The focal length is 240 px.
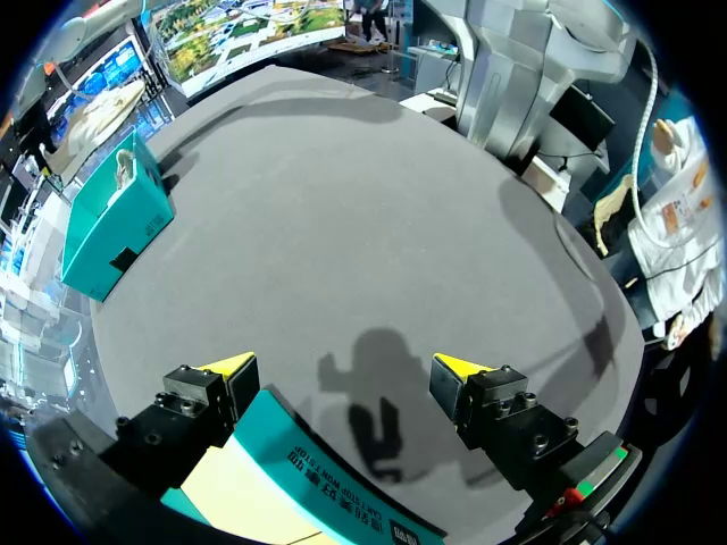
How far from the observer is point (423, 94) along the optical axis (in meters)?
0.909

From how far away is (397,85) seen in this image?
183.5 cm

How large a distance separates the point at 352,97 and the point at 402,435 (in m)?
0.747

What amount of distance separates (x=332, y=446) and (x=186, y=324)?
0.286 m

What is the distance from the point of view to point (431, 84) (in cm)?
95.4

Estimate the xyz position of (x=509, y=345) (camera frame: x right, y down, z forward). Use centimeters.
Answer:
(22.3, 10.7, 28.6)

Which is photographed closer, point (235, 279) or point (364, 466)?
point (364, 466)

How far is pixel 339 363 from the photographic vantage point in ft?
0.951

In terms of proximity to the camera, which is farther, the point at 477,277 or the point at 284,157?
the point at 284,157

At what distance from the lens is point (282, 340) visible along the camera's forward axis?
0.303m

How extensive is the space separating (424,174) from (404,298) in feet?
0.788

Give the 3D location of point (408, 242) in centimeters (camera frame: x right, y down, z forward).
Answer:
(7.8, -4.4, 35.3)

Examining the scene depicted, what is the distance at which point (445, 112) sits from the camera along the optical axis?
844 mm

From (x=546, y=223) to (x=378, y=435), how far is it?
0.480 metres

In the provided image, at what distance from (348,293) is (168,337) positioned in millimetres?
313

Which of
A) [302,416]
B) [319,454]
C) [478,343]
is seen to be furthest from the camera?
[478,343]

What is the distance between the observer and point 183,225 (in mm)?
385

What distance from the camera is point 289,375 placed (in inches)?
11.19

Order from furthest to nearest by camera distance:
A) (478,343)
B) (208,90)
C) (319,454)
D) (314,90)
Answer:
1. (208,90)
2. (314,90)
3. (478,343)
4. (319,454)

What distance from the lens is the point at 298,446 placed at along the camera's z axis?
0.673ft

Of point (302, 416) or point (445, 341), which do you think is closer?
point (302, 416)

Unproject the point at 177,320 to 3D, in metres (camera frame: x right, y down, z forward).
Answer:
(-0.295, 0.081, 0.312)

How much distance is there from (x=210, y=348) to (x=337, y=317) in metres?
0.199
